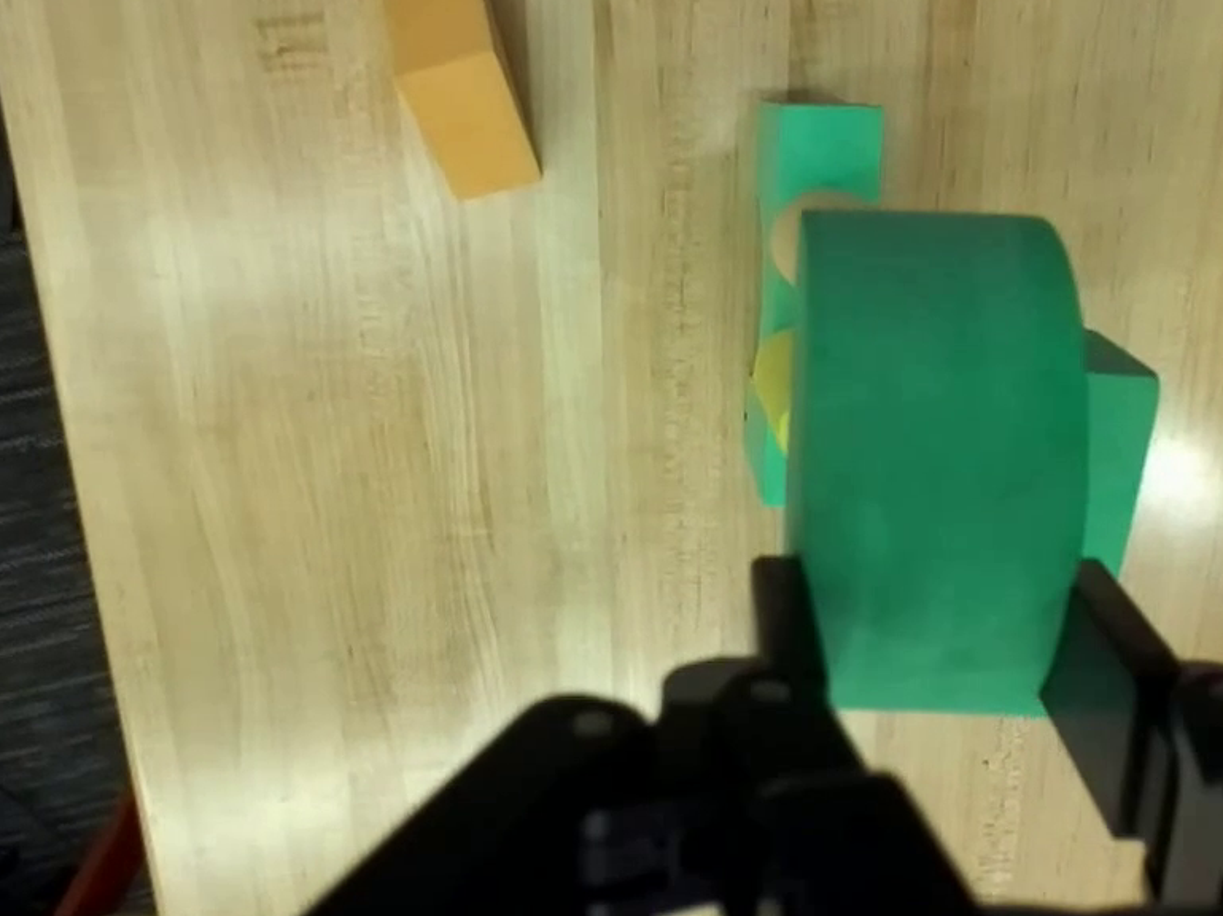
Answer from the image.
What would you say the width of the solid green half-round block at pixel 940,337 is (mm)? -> 40
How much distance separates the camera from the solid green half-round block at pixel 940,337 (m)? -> 0.161
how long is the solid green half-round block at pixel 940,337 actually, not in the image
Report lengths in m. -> 0.074
